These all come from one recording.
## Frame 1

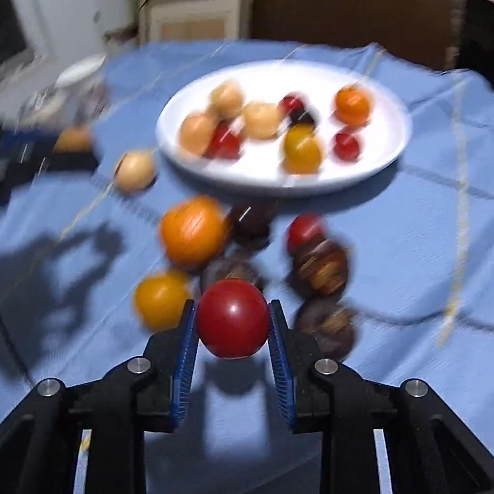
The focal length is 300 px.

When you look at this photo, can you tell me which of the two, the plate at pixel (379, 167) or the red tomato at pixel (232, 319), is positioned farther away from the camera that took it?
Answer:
the plate
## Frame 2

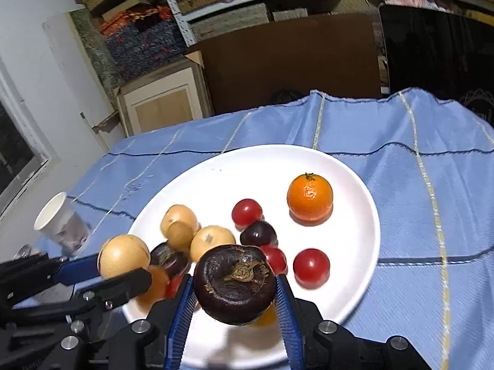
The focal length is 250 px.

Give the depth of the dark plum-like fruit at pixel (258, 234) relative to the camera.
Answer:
approximately 8.4 inches
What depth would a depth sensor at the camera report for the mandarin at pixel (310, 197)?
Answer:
approximately 8.4 inches
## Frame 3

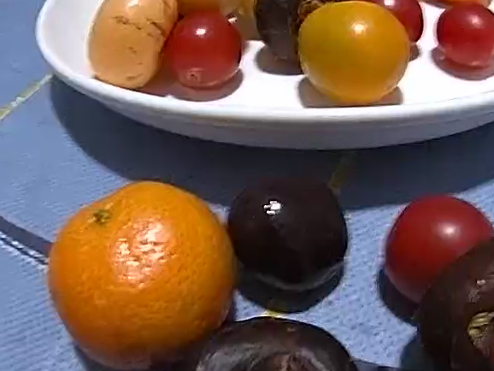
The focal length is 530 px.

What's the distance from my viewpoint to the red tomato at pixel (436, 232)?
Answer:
approximately 4.9 inches
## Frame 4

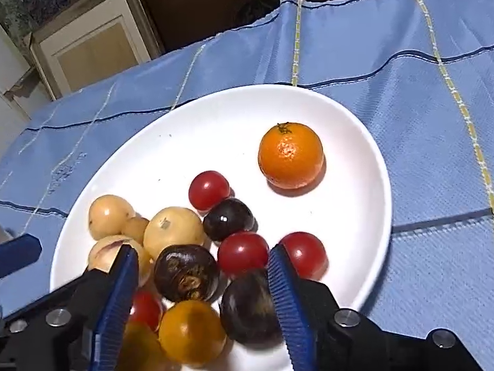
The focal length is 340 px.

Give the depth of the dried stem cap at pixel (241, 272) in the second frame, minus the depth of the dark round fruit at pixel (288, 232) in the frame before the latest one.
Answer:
-0.8 inches
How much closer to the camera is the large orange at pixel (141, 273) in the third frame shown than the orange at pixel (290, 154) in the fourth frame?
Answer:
4.1 inches
